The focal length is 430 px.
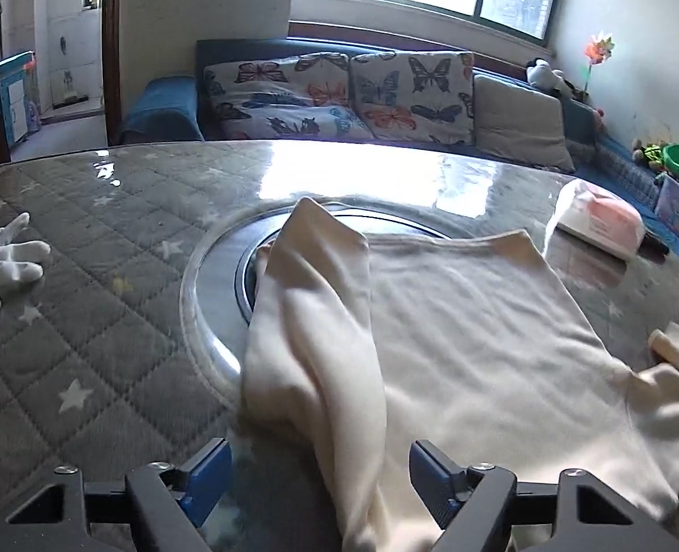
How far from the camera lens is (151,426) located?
20.4cm

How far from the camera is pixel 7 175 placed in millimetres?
454

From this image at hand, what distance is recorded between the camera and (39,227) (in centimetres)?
35.0

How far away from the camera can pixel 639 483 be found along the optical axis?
0.199 m

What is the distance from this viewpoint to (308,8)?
85.56 inches

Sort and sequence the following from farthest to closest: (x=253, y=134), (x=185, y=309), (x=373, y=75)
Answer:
(x=373, y=75) → (x=253, y=134) → (x=185, y=309)

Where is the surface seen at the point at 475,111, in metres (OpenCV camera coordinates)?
(0.685, -0.853, 1.967)

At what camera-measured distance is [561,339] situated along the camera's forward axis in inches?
12.36

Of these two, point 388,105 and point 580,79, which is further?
point 580,79

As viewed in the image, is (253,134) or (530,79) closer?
(253,134)

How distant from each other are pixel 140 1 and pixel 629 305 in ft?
6.634

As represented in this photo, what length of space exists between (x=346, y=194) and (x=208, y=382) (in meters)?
0.293

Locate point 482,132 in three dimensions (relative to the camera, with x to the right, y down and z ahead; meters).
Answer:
(0.714, -0.742, 1.979)

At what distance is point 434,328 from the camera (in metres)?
0.307

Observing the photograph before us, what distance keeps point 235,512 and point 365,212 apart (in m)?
0.333

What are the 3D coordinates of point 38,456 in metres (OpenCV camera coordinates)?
(-0.164, 0.091, 0.172)

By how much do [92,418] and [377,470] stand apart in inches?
6.32

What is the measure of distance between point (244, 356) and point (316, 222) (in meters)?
0.142

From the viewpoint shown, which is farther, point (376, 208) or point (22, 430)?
point (376, 208)

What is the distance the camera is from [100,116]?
283.0cm

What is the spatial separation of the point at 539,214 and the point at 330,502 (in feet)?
1.604

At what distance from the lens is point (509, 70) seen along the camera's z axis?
2.351 m

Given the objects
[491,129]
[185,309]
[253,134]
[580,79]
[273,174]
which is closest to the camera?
[185,309]
